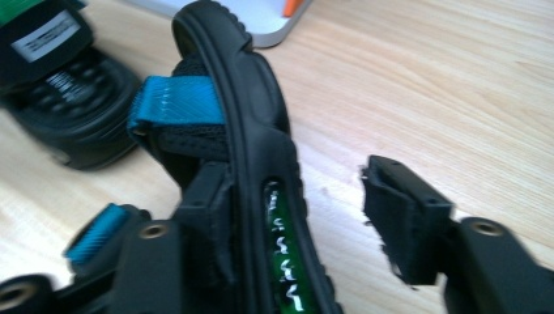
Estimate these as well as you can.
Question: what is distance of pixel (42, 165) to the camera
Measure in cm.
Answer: 17.2

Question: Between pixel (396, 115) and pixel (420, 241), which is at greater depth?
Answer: pixel (396, 115)

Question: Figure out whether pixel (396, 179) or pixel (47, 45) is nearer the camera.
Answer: pixel (396, 179)

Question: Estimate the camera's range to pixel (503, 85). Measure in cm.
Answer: 22.5

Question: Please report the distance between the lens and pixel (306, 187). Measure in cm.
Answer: 17.4

